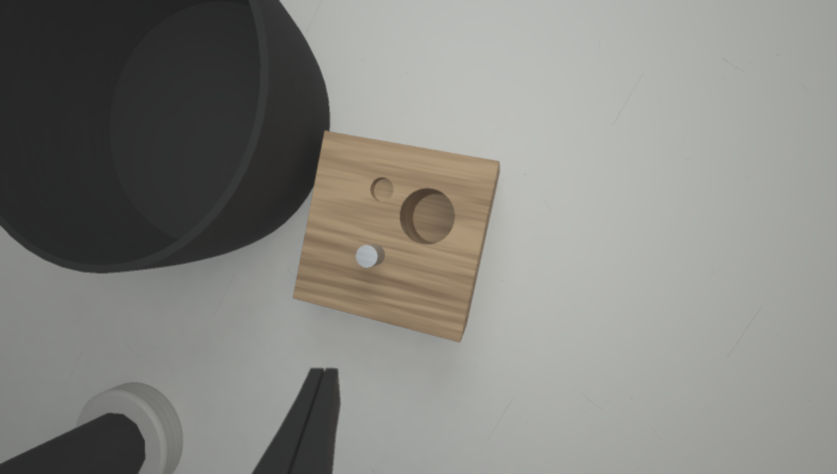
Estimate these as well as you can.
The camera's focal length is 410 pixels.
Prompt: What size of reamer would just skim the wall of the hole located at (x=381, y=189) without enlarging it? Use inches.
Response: 0.6

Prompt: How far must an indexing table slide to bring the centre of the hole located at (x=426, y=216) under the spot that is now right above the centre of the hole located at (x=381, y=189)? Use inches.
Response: 1.3

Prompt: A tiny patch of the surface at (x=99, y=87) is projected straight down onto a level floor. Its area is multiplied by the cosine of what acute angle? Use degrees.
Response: 78

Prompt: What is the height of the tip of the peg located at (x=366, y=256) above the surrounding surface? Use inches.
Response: 0.6

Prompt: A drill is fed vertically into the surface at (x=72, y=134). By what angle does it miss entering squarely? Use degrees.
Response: 83

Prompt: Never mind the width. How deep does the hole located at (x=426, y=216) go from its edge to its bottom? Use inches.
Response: 1.5

